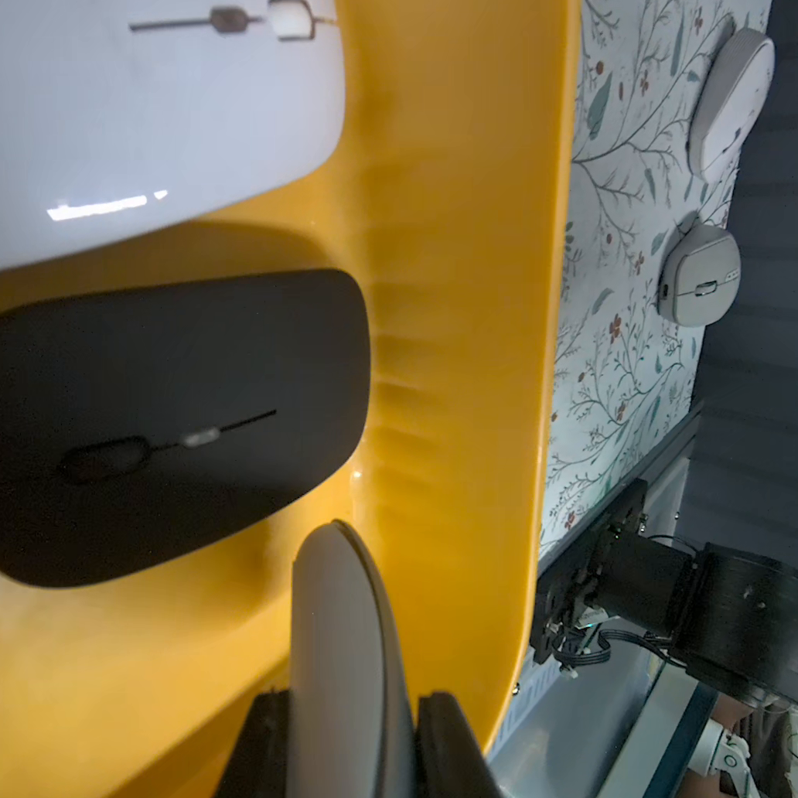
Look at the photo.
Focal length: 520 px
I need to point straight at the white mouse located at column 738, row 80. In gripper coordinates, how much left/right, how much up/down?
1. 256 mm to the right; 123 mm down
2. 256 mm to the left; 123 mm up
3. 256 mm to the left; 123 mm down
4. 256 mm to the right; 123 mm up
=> 4. 256 mm to the right; 123 mm up
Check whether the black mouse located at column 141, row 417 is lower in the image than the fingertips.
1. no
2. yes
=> 1. no
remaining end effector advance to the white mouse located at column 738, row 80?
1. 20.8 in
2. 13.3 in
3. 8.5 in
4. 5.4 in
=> 2. 13.3 in
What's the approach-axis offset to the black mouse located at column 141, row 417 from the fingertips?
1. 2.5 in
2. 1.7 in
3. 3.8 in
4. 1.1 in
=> 4. 1.1 in
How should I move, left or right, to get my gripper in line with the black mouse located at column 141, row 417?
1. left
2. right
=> 1. left
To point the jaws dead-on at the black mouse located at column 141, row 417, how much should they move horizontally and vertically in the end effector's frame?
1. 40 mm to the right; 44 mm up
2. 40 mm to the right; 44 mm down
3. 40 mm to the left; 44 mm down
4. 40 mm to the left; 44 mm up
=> 4. 40 mm to the left; 44 mm up
